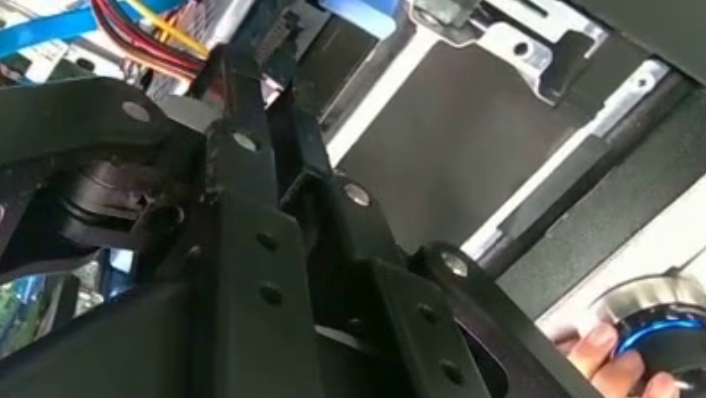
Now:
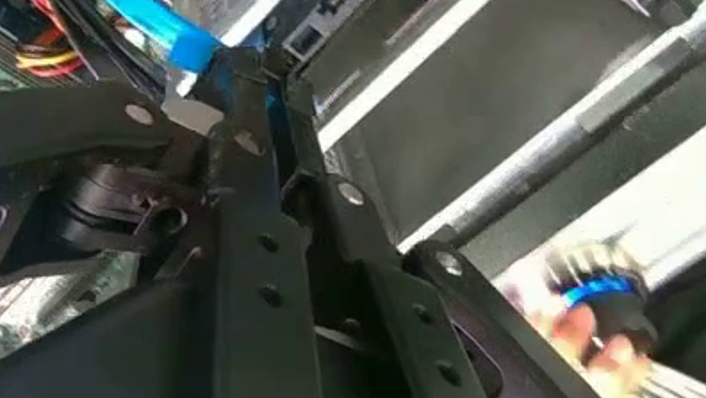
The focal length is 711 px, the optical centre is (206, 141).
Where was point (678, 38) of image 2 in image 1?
[592, 134]
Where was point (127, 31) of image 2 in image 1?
hidden
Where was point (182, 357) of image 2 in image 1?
on the gripper
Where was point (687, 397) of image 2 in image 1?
out of view
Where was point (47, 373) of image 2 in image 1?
on the gripper
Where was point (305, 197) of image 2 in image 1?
on the gripper
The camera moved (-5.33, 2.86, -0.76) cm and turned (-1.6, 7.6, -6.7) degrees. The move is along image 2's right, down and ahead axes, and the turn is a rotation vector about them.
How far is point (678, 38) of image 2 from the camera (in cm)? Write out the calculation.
Match in image 1: (592, 134)
Lens distortion: small
With the camera's turn undone = (592, 134) rotated by (1.6, -7.6, 6.7) degrees = (477, 152)
Shift in x = 477 - 678 = -201 px
Pixels from centre = 477 - 206 = 271 px
Depth = (focal length × move right - pixels from centre × move ahead) / shift = (711 × (-5.33) - 271 × (-0.76)) / (-201) = (-3789.63 - (-205.96)) / (-201) = -3583.67 / (-201) = 17.8 cm
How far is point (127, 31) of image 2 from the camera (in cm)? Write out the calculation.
Match in image 1: hidden, so can't triangulate
Depth ≈ 27.3 cm
